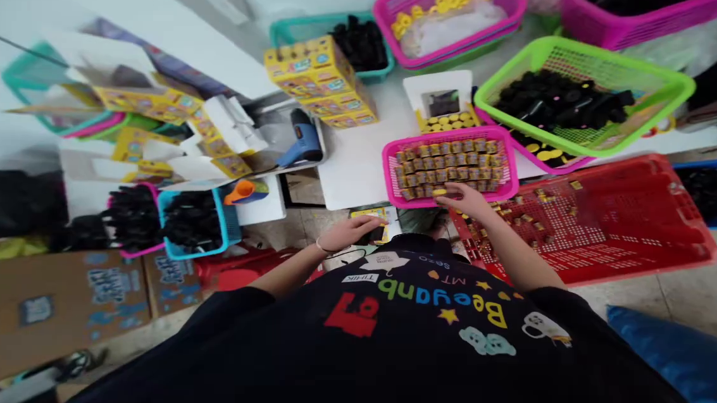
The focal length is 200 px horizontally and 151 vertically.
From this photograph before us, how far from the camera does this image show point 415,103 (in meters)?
0.55

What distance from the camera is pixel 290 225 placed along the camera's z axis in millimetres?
1913

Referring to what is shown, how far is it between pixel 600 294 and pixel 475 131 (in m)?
1.67

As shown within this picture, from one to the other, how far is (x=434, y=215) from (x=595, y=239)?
0.76 m

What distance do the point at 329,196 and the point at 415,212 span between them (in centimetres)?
53.8

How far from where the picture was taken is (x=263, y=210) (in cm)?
91.6

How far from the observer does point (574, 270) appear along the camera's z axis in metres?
0.47

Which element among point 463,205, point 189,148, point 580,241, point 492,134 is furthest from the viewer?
point 189,148

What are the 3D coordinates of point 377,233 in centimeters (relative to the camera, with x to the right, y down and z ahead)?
(3.8, 8.3, 39.5)

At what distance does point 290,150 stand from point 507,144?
70.1 centimetres

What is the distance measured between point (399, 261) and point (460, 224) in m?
0.38

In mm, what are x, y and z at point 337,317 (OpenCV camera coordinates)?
(-18, 137, 186)

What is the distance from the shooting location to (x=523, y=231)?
0.69 meters

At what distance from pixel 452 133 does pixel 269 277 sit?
1.946ft

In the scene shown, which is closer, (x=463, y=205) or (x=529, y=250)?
(x=529, y=250)

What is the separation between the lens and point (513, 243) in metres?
0.29

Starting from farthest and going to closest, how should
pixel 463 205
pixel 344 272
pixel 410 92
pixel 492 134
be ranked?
pixel 410 92
pixel 492 134
pixel 463 205
pixel 344 272

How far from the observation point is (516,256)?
28.3 cm

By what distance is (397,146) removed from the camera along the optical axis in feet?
1.99

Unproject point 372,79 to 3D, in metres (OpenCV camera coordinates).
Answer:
(0.053, -0.525, 0.697)

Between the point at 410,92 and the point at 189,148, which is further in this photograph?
the point at 189,148

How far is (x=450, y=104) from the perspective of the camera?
1.947 ft
